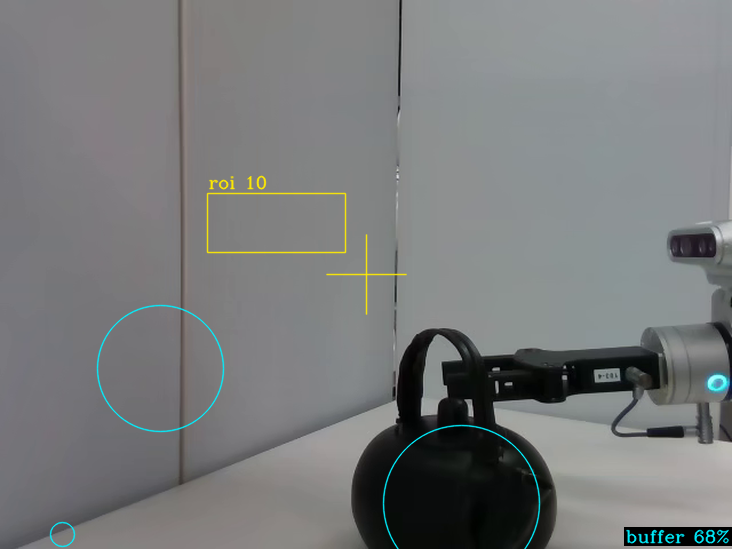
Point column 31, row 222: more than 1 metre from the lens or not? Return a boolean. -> false
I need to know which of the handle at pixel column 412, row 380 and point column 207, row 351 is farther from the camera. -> It would be point column 207, row 351.
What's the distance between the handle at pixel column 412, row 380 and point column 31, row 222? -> Somewhere around 0.281 metres.
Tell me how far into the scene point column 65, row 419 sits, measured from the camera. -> Close to 0.515 metres.
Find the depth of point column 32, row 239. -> About 0.484 metres from the camera.
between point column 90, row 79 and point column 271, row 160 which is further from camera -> point column 271, row 160
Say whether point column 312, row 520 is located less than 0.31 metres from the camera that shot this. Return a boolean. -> false
